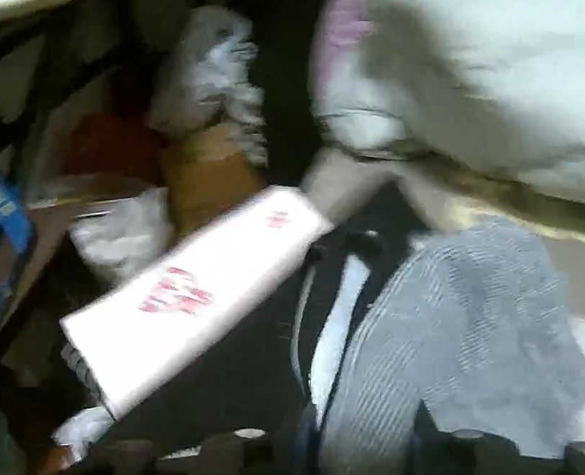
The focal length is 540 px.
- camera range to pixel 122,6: 144.4 centimetres
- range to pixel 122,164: 120.8 centimetres
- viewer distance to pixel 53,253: 65.4 centimetres
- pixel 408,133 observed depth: 44.1 centimetres
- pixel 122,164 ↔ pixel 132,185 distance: 12.2 centimetres
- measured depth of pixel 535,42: 29.6 centimetres
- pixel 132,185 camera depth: 111.8 centimetres
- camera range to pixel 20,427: 81.1 centimetres
